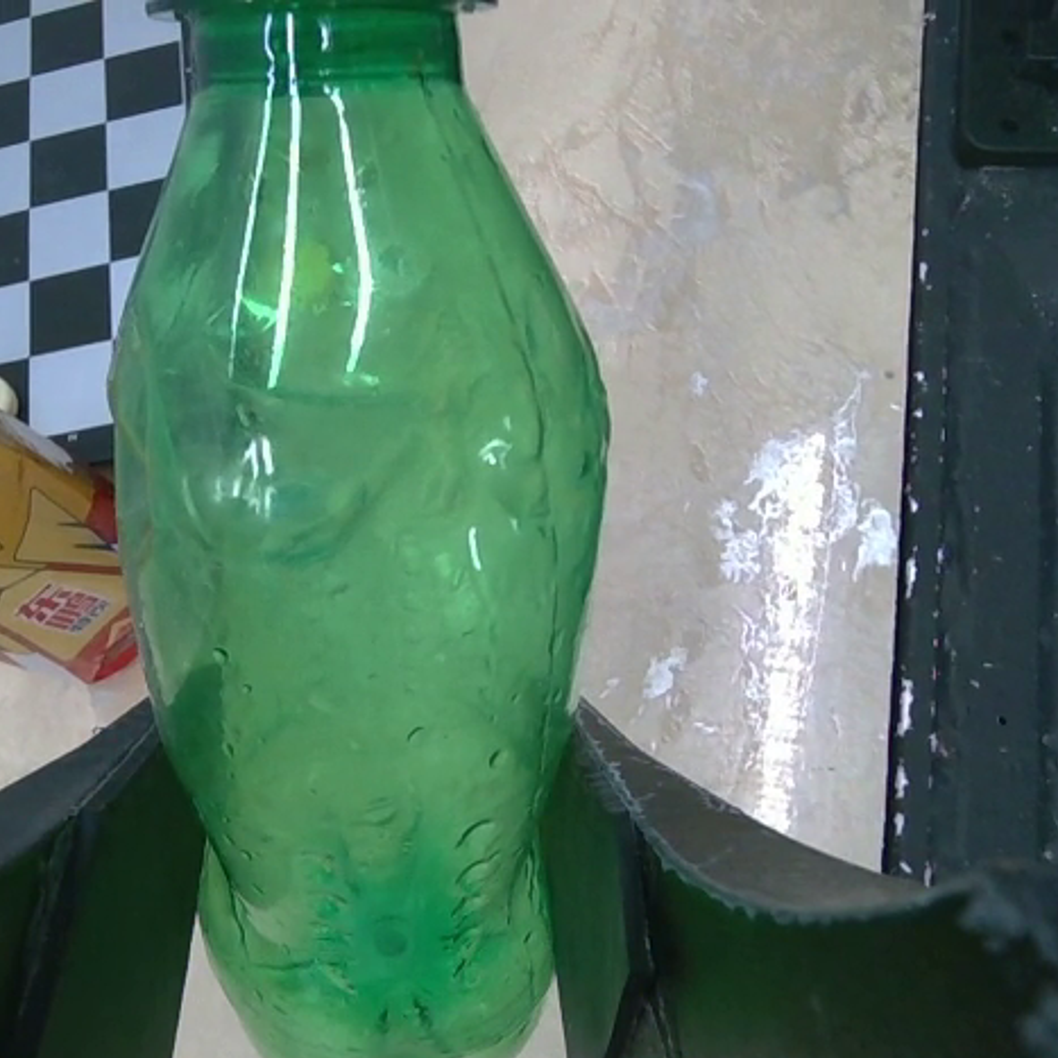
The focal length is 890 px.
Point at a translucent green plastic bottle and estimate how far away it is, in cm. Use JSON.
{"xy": [359, 395], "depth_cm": 8.2}
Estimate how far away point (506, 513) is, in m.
0.089
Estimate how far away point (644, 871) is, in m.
0.077
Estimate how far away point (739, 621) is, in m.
0.296
